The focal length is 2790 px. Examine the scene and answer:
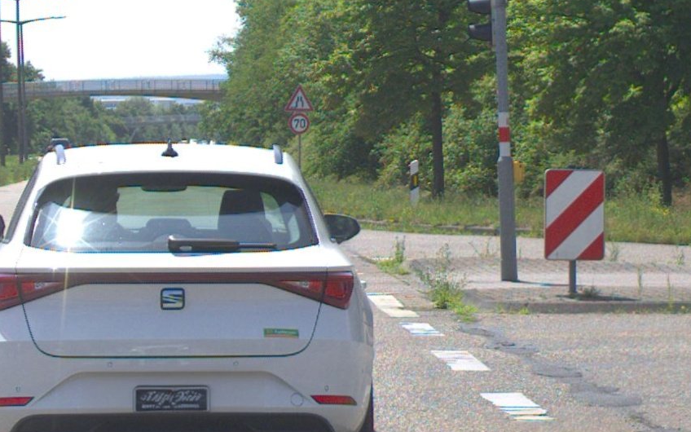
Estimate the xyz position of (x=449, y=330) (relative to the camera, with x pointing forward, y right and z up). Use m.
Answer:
(20.84, 0.77, -0.84)

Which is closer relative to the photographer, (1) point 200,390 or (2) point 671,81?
(1) point 200,390

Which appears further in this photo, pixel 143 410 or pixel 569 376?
pixel 569 376

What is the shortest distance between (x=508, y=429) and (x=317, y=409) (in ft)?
11.5

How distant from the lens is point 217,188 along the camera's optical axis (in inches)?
439

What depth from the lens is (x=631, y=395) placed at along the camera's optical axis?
1604 cm

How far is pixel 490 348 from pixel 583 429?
5.10 metres

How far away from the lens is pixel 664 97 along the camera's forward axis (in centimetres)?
4970

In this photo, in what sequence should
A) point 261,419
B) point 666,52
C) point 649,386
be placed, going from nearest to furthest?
point 261,419
point 649,386
point 666,52

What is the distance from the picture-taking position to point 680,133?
159 feet

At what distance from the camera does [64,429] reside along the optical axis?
1068 cm

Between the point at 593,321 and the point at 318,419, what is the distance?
36.5 feet

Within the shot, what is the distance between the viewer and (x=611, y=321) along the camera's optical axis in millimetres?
21726

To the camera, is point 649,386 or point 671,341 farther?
point 671,341

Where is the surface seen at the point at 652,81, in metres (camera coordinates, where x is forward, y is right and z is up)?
(51.78, 5.67, 2.47)

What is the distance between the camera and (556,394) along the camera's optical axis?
15965 mm

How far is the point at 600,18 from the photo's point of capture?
5002 cm

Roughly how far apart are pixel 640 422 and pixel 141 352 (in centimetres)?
443

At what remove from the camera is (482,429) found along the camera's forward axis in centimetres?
1417

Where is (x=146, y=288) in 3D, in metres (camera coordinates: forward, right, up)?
(10.67, -0.76, -0.27)

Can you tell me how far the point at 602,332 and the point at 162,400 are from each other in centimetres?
1045

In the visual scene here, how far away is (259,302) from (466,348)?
8743 millimetres

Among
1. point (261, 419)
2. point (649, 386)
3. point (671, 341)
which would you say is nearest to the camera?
point (261, 419)
